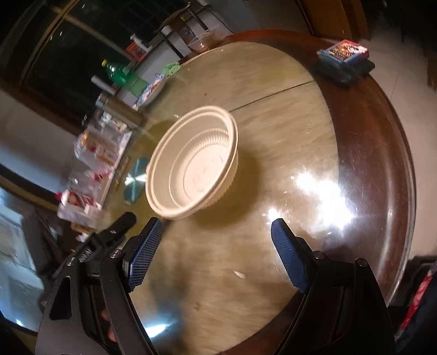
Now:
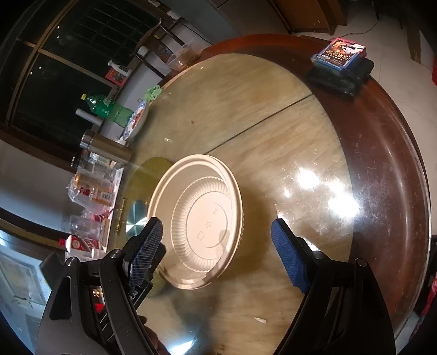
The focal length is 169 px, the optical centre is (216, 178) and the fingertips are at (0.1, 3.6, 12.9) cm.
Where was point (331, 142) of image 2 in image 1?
[324, 118]
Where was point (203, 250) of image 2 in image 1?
[194, 192]
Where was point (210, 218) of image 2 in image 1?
[207, 165]
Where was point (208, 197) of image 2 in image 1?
[209, 149]
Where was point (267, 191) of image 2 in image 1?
[262, 151]
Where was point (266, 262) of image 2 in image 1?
[251, 214]
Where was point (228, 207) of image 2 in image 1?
[225, 155]
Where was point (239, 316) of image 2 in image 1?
[219, 269]
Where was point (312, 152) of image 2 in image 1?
[306, 124]
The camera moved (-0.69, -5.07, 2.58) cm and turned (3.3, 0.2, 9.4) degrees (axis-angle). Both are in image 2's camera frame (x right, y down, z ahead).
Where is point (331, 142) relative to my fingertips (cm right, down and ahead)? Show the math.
Same point in image 1: (324, 118)
Lens distortion: too large to triangulate
Depth by eye ≈ 16.2 cm
Right of the camera ≈ 13.6 cm
Down from the camera ≈ -4.2 cm
Offset = (right, down, depth) - fingertips = (13.6, -4.2, 16.2) - (0.1, 3.6, 12.9) = (13.5, -7.8, 3.3) cm
If I closed now, would that point be between the fingertips? no
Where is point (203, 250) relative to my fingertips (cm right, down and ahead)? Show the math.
Same point in image 1: (194, 192)
Lens distortion: too large to triangulate
Depth by eye ≈ 19.3 cm
Right of the camera ≈ -1.6 cm
Down from the camera ≈ 8.8 cm
Offset = (right, down, depth) - fingertips = (-1.6, 8.8, 19.3) - (0.1, 3.6, 12.9) = (-1.7, 5.2, 6.4) cm
If I closed now, would that point be between the fingertips? no
